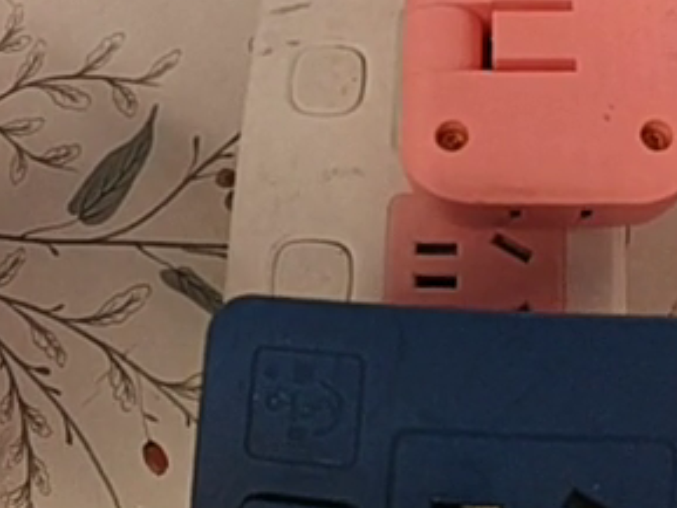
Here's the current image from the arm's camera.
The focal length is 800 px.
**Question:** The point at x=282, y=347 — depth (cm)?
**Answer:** 9.0 centimeters.

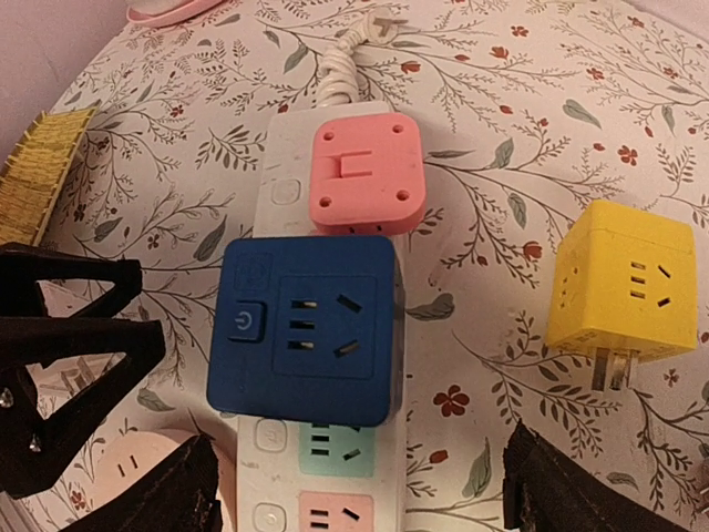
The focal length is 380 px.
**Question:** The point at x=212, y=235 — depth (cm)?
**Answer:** 23.6 centimeters.

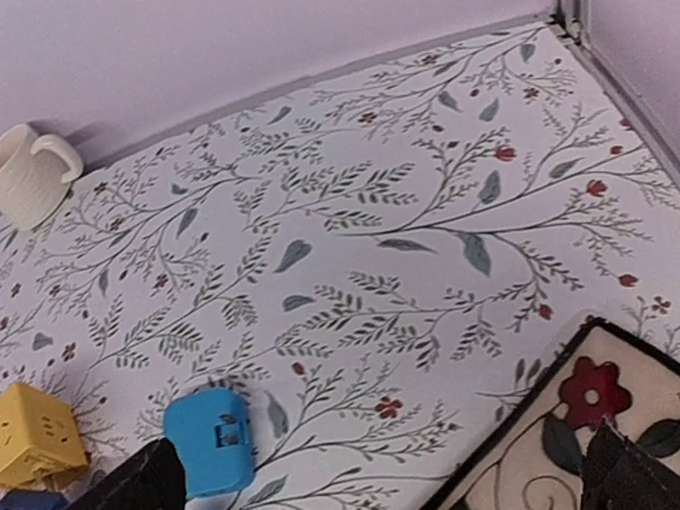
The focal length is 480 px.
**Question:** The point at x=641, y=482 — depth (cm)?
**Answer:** 6.8 centimeters.

